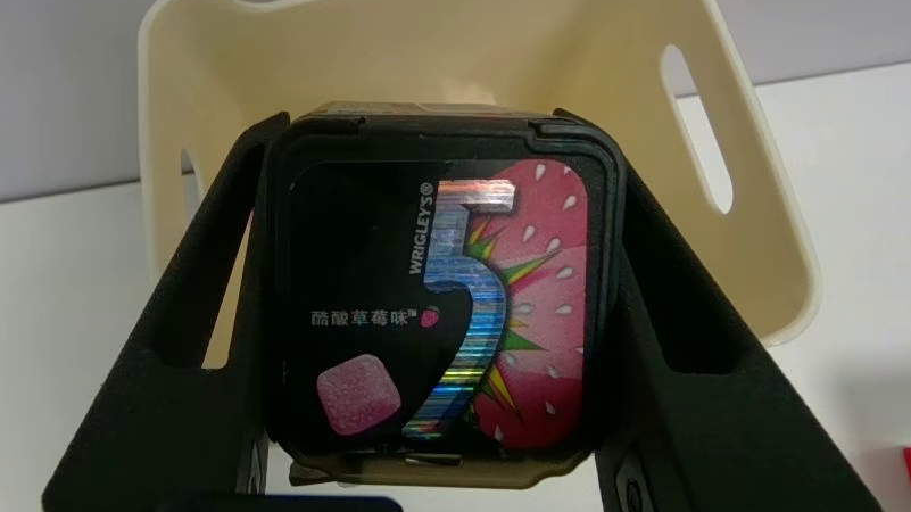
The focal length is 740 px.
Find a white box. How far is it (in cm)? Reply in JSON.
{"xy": [585, 31], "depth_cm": 20.8}
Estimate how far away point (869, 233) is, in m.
0.252
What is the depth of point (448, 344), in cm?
9.4
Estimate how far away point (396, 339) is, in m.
0.094
